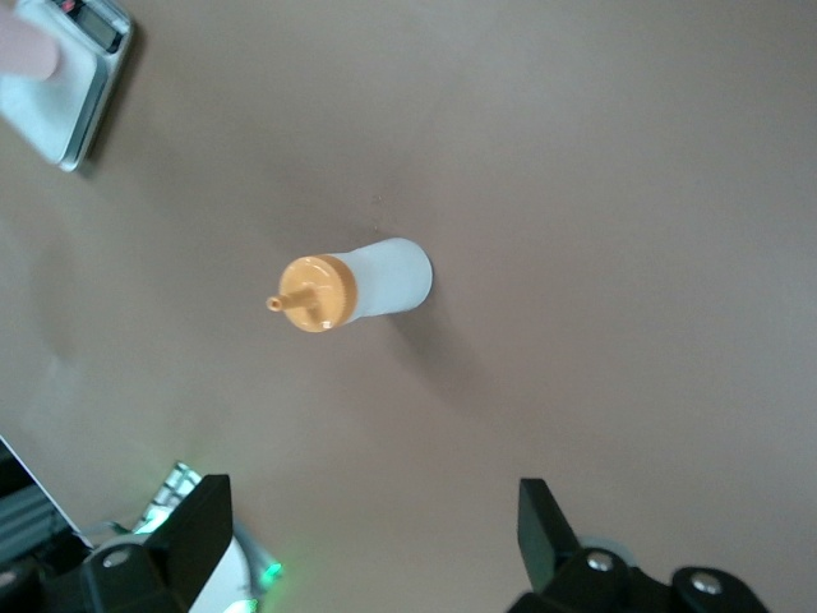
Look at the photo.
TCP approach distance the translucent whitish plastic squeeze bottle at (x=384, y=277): 23.5 cm
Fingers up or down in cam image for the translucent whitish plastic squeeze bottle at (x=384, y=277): Up
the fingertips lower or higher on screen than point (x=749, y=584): Higher
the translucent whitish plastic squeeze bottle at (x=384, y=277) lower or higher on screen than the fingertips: Higher
